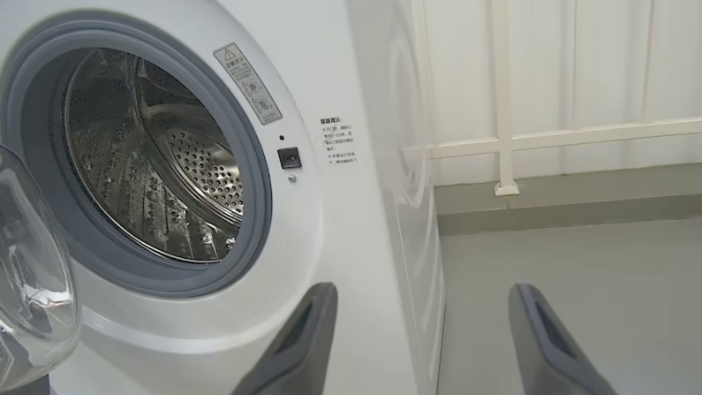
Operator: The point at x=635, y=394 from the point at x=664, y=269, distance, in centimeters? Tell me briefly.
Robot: The 3D distance between the point at x=635, y=394 and the point at x=664, y=269 comes to 39.7 cm.
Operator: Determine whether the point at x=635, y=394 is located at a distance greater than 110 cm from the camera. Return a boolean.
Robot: false
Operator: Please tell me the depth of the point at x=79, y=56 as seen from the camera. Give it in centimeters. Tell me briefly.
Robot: The distance from the camera to the point at x=79, y=56 is 54.6 cm.
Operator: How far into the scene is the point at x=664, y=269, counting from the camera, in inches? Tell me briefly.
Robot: The z-distance from the camera to the point at x=664, y=269 is 34.1 in.
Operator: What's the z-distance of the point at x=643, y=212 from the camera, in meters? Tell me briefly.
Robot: From the lens, the point at x=643, y=212 is about 1.088 m away.
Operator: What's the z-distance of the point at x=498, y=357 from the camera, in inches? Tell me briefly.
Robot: Along the camera's viewing axis, the point at x=498, y=357 is 29.0 in out.
